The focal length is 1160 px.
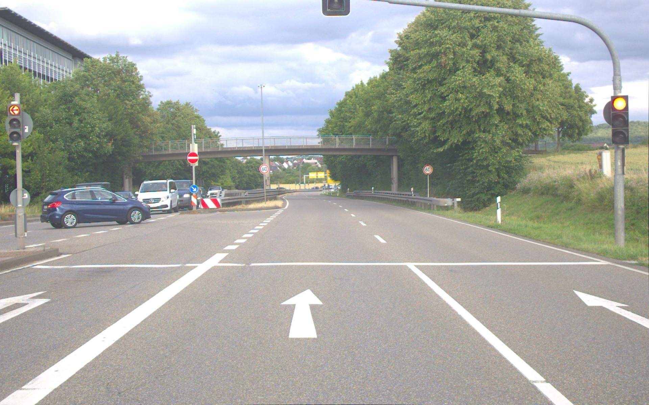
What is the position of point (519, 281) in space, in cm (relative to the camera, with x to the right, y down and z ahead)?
(294, 124, 1730)

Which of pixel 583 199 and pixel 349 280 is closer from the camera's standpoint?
pixel 349 280

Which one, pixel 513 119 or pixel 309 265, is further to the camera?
pixel 513 119

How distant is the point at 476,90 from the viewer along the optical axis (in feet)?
204

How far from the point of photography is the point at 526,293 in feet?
51.6

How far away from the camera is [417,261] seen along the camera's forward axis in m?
21.7

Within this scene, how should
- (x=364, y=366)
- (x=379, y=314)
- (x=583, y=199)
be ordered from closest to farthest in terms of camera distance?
(x=364, y=366) < (x=379, y=314) < (x=583, y=199)

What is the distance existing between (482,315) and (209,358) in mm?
4208

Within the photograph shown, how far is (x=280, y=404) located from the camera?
305 inches

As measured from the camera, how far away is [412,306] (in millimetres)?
13880

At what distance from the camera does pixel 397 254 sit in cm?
2388

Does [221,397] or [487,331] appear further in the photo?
[487,331]

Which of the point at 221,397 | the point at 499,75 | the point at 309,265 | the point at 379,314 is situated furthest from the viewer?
the point at 499,75

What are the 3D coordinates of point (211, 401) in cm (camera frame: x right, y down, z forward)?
(-75, 138, 790)

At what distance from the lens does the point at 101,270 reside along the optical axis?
65.2ft

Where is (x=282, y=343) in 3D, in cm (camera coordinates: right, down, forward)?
(-36, 133, 1065)

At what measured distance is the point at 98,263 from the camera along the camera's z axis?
846 inches

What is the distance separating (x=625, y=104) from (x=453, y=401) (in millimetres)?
19150

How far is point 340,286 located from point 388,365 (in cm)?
702

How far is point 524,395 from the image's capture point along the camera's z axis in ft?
26.6

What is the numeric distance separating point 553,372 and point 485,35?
5975cm

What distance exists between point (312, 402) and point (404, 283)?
8.97 m

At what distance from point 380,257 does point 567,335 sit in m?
11.6
